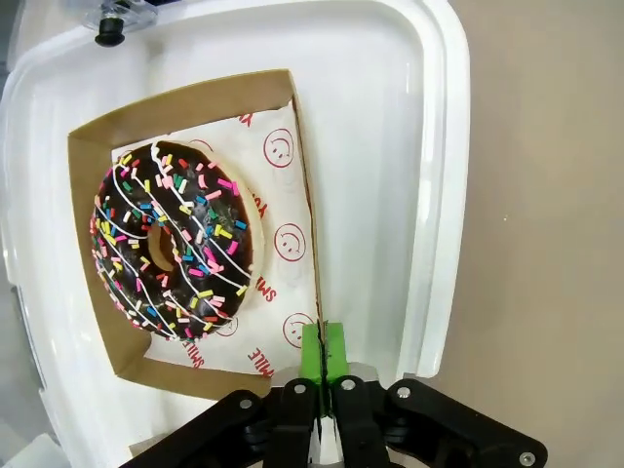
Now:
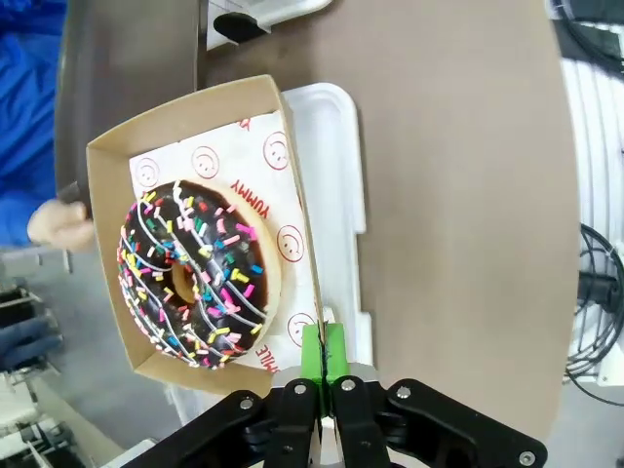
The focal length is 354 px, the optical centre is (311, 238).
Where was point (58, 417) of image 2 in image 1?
out of view
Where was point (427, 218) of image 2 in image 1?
[553, 340]
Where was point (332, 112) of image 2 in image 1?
[387, 54]
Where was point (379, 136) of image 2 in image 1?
[496, 142]
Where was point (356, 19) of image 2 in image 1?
out of view
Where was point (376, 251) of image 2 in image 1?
hidden
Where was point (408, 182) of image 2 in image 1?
[538, 263]
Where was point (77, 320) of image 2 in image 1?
out of view
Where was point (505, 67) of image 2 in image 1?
out of view
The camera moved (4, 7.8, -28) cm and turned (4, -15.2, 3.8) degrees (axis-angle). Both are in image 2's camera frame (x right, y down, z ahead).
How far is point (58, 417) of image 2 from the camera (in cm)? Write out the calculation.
In image 1: out of view, so can't triangulate
Estimated depth ≈ 386.9 cm
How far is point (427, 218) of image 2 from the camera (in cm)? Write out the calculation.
In image 1: (553, 340)
Lens distortion: too large to triangulate
Estimated depth ≈ 39.3 cm
